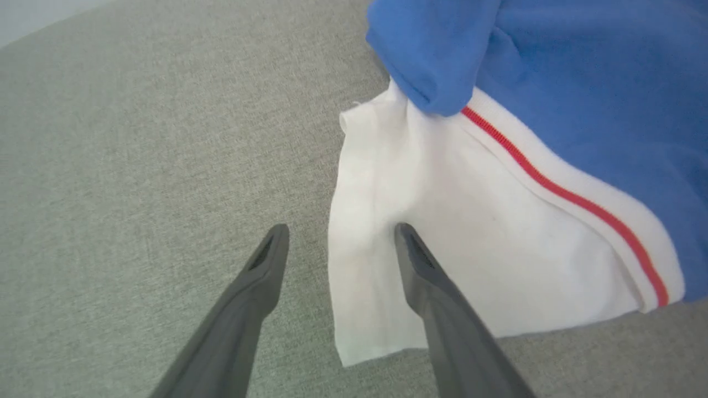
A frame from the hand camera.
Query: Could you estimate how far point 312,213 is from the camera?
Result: 12.9 cm
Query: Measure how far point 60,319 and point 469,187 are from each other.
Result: 20.0 cm
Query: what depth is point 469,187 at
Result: 12.3 cm
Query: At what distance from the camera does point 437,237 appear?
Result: 11.6 cm
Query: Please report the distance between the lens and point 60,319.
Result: 12.1 cm
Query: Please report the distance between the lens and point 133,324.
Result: 11.9 cm
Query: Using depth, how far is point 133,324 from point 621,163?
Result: 22.0 cm
